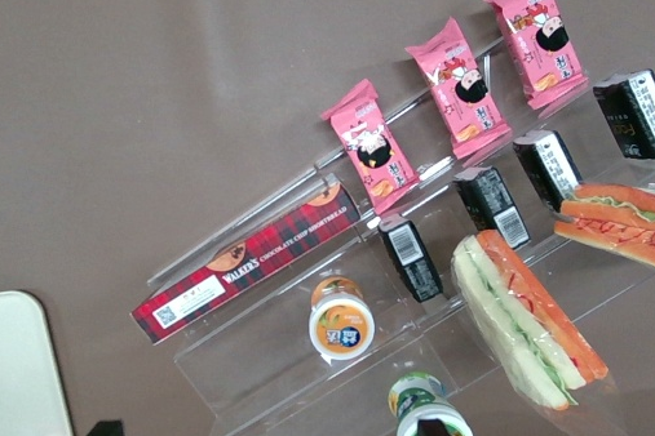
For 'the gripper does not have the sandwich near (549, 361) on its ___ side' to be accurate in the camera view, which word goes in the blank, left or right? left
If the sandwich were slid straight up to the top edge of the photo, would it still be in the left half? no
